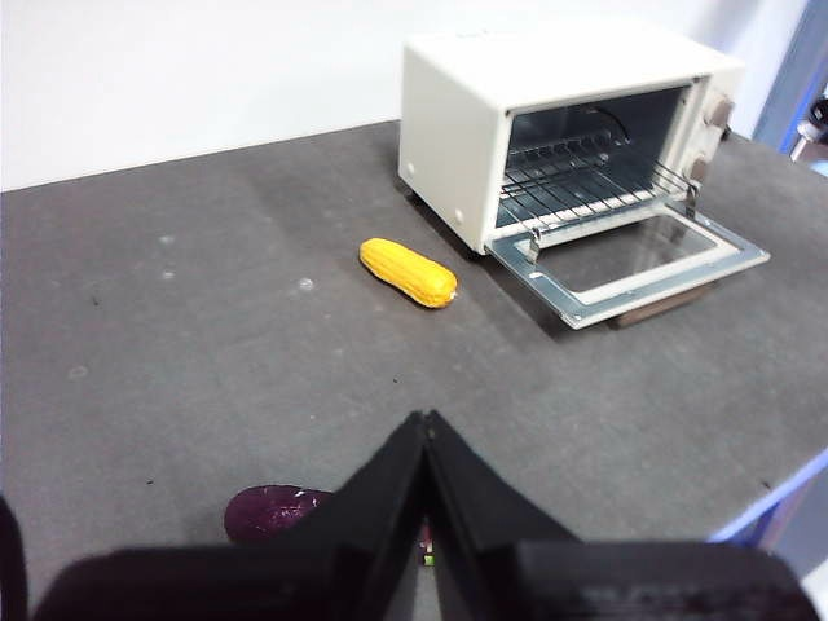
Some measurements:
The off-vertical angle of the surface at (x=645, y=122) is 4 degrees.
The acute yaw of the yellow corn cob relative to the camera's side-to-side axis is 41 degrees.
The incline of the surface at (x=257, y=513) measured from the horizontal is 27 degrees.
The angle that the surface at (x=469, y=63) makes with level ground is 3 degrees.
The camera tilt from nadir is 49 degrees.
